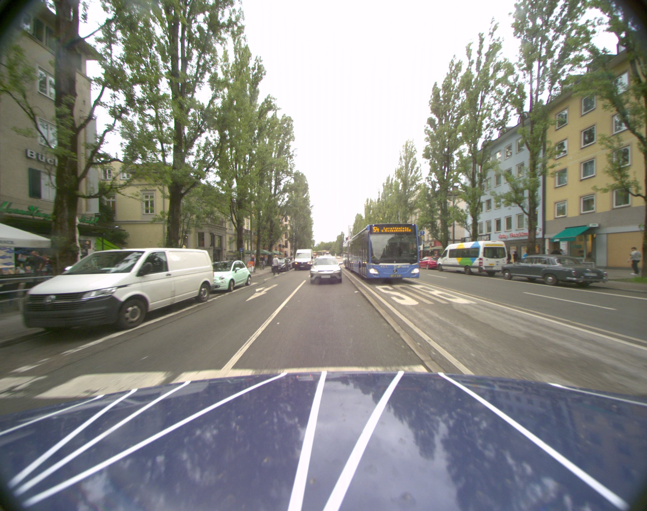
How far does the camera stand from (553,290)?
34.5ft

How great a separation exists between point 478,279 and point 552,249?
14554mm

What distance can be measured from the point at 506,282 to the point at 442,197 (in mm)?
19923

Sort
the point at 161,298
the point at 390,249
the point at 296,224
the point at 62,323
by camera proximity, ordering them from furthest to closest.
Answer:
the point at 296,224 > the point at 390,249 > the point at 161,298 > the point at 62,323

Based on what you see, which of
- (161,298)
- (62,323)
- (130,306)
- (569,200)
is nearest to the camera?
(62,323)

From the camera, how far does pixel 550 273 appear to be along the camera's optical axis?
11170 mm

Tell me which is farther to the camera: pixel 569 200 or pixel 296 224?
pixel 296 224

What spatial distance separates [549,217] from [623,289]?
16.5 m

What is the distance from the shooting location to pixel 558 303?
7.68 m

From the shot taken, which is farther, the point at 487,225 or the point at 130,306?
the point at 487,225

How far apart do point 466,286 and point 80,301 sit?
13812mm

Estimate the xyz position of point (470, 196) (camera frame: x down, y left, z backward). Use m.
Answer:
(-6.51, -15.40, -24.01)

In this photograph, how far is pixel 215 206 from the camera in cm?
1480

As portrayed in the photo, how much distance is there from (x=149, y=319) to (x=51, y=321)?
2316mm

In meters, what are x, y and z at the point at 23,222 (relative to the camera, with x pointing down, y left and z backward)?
(-1.82, 15.59, -11.74)

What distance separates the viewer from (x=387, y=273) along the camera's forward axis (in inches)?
430

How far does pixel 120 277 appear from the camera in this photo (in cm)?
522

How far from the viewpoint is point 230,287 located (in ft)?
34.3

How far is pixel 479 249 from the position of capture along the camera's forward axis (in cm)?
1622

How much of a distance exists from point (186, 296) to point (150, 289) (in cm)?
143

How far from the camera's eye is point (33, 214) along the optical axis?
1184 centimetres

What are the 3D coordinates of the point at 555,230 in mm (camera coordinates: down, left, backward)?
(-2704, -22574, -22261)
